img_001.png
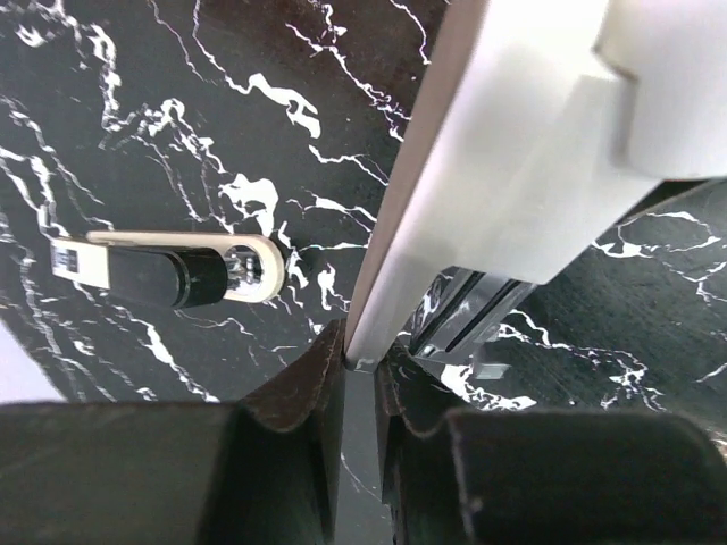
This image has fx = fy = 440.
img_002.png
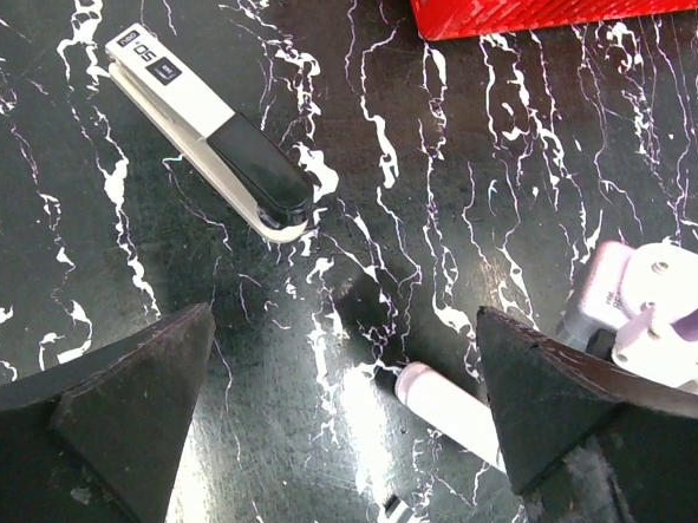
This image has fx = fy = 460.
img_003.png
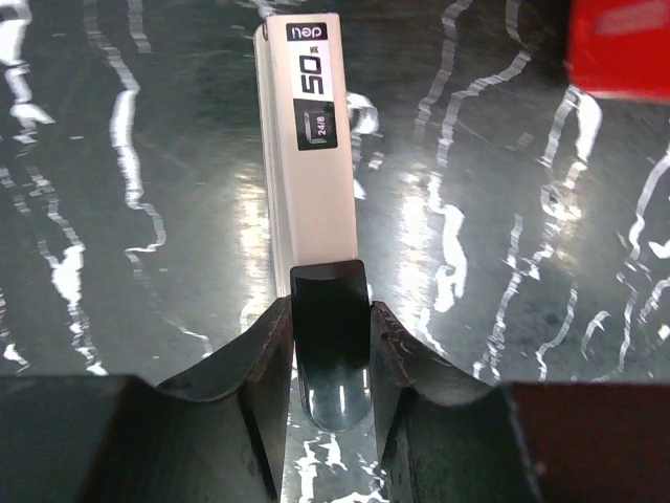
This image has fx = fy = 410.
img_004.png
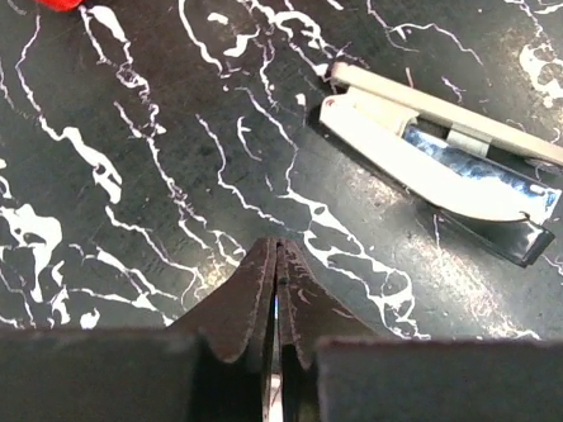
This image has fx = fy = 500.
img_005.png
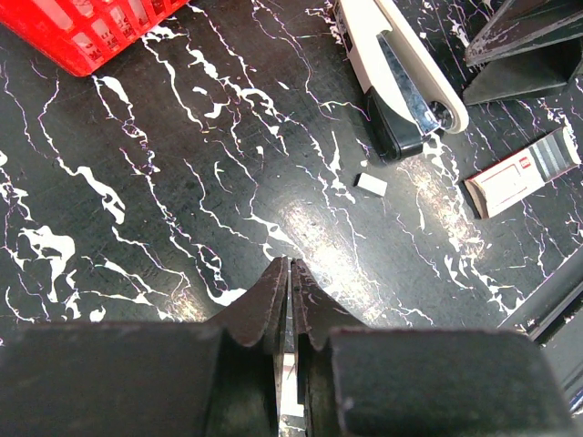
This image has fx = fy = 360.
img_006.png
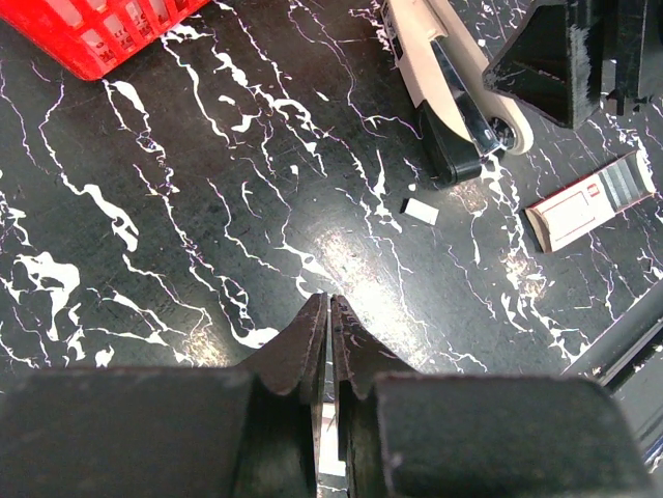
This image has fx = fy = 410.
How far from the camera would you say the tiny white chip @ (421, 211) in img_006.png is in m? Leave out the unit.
0.303
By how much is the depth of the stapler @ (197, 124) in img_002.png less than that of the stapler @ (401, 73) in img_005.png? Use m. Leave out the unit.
0.047
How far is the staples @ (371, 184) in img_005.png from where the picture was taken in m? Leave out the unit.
0.303
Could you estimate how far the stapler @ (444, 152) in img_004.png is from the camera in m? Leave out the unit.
0.280
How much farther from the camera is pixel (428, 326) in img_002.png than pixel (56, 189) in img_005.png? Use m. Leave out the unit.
0.062
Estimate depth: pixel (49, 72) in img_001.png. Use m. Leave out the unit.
0.300
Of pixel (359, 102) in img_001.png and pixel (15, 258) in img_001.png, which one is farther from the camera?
pixel (15, 258) in img_001.png
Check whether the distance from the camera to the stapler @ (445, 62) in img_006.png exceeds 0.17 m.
Yes
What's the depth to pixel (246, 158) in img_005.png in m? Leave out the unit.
0.292
